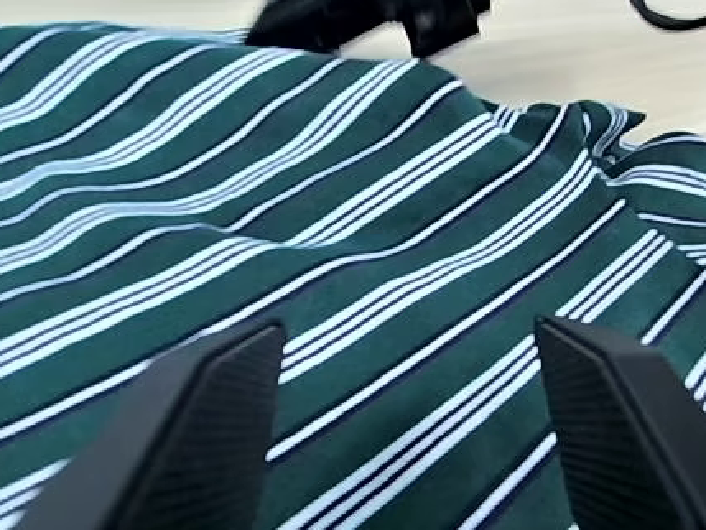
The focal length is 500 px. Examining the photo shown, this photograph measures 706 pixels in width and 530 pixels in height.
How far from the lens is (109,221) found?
179 millimetres

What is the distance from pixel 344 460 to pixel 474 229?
10.7 centimetres

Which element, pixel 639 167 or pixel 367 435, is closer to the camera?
pixel 367 435

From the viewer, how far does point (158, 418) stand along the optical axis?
0.063 m

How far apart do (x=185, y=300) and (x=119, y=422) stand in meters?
0.096

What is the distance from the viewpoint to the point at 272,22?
23.7cm

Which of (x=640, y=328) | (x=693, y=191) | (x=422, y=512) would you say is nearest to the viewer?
(x=422, y=512)

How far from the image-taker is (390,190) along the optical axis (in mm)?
202

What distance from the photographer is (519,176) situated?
21.5 cm

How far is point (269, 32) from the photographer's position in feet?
0.782

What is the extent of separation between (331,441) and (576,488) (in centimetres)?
7.0

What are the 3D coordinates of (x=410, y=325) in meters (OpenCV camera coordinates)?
(0.019, 0.020, 0.161)

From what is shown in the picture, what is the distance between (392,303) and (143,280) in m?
0.080

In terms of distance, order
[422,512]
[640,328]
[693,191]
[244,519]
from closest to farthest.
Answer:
[244,519] < [422,512] < [640,328] < [693,191]

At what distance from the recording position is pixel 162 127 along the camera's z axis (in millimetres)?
215

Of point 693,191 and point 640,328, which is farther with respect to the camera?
point 693,191

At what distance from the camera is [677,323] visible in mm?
176

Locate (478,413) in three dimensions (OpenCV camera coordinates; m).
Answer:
(0.037, 0.044, 0.144)

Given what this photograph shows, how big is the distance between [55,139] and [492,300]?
0.607ft

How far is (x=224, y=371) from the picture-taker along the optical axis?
0.074m

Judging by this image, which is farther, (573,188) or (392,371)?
(573,188)

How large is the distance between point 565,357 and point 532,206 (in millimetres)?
136

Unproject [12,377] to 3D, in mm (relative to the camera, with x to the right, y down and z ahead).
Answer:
(-94, 31, 139)
